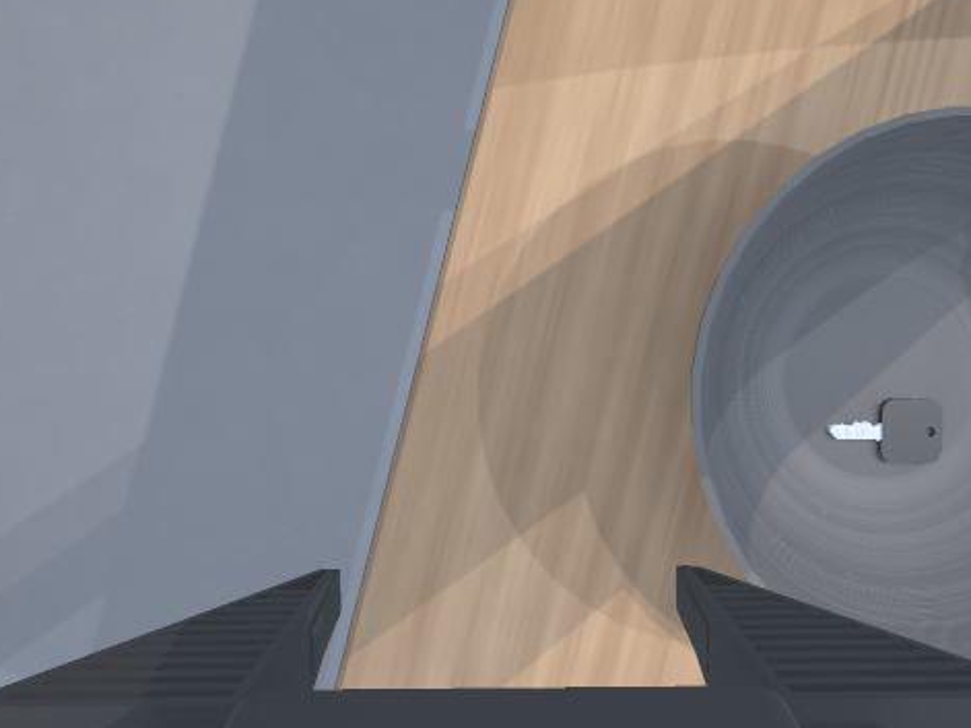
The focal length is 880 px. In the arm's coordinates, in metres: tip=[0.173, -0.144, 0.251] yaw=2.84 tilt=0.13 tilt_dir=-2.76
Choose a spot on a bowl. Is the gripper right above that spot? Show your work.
Bowl: at (906, 312)
Spot straight below the gripper: (461, 431)
Offset right in the picture ≈ 0.176 m
Offset up in the picture ≈ 0.043 m
Picture right, in the arm's axes = (cos(yaw), sin(yaw)) = (cos(2.84), sin(2.84)) = (-0.955, 0.297)
Picture up, in the arm's axes = (-sin(yaw), cos(yaw)) = (-0.297, -0.955)
Move = offset right × picture right + offset up × picture up = 0.176 × (-0.955, 0.297) + 0.043 × (-0.297, -0.955) = (-0.181, 0.011) m
New position = tip + move = (0.173, -0.144) + (-0.181, 0.011) = (-0.008, -0.133) m
Length of the move = √((-0.181)² + 0.011²) = 0.181 m
Lined up (within 0.02 m)? 0.181 ≥ 0.02, so no
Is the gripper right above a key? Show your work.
Key: at (901, 429)
Spot straight below the gripper: (461, 431)
Offset right in the picture ≈ 0.172 m
Offset up in the picture ≈ -0.002 m
Picture right, in the arm's axes = (cos(yaw), sin(yaw)) = (cos(2.84), sin(2.84)) = (-0.955, 0.297)
Picture up, in the arm's axes = (-sin(yaw), cos(yaw)) = (-0.297, -0.955)
Move = offset right × picture right + offset up × picture up = 0.172 × (-0.955, 0.297) + (-0.002) × (-0.297, -0.955) = (-0.164, 0.053) m
New position = tip + move = (0.173, -0.144) + (-0.164, 0.053) = (0.009, -0.091) m
Length of the move = √((-0.164)² + 0.053²) = 0.172 m
Lined up (within 0.02 m)? 0.172 ≥ 0.02, so no
